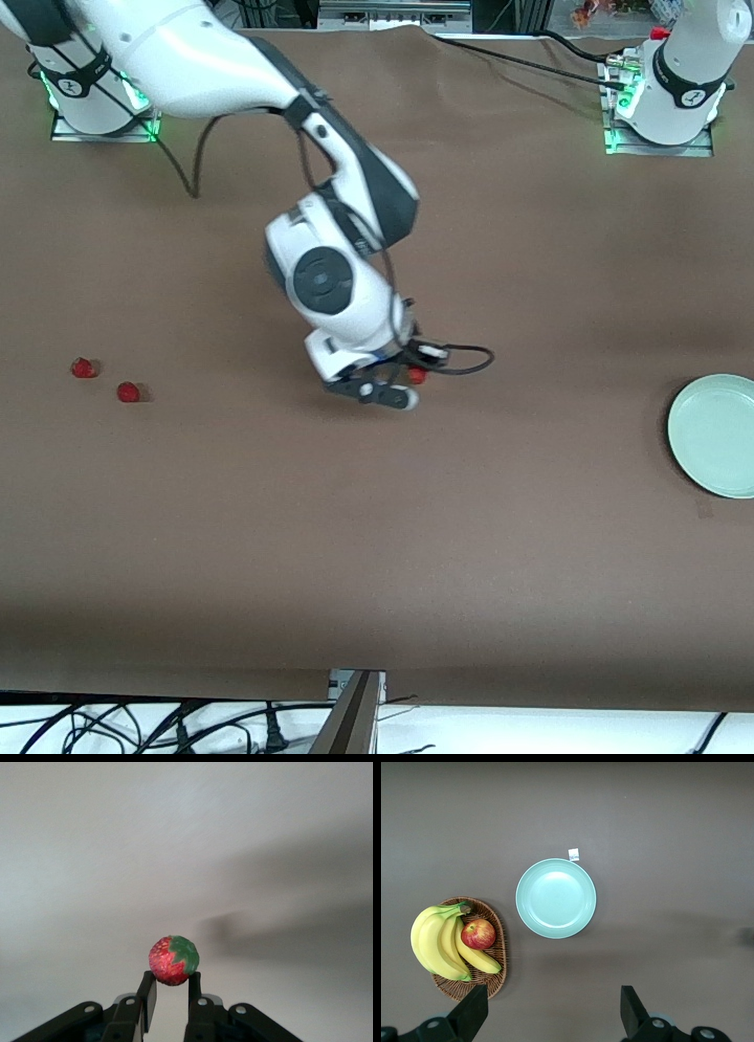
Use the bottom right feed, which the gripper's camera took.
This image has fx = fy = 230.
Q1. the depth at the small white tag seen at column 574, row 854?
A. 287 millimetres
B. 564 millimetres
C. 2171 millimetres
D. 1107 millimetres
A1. B

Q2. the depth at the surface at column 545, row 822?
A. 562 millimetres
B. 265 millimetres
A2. A

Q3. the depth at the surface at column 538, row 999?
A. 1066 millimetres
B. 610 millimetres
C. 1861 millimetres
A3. B

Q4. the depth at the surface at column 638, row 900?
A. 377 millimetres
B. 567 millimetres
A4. B

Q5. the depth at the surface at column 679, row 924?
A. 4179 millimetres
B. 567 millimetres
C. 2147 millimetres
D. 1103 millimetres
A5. B

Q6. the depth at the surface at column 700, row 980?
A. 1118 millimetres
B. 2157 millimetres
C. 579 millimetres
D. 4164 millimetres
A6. C

